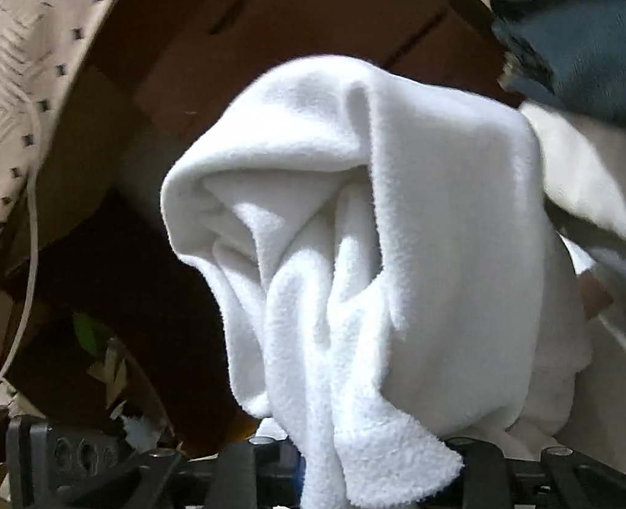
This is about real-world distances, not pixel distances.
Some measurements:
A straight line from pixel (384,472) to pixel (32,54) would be 0.540 m long.
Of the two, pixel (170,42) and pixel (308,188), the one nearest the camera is pixel (308,188).
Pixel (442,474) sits 0.077 m from the camera.
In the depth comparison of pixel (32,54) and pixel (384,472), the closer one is pixel (384,472).
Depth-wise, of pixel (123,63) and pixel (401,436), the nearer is pixel (401,436).
